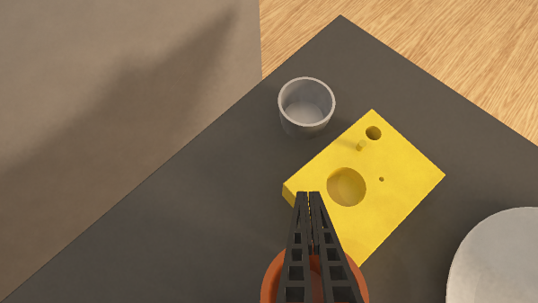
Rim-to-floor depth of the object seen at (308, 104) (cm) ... 3.6
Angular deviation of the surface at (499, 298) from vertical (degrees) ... 90
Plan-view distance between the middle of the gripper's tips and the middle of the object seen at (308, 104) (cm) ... 11.6
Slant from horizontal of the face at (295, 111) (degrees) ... 0
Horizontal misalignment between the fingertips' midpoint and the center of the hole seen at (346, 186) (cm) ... 5.5
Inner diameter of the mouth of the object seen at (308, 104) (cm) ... 5.0
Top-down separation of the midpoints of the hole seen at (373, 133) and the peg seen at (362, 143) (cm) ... 2.1
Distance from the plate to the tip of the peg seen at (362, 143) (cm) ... 1.1
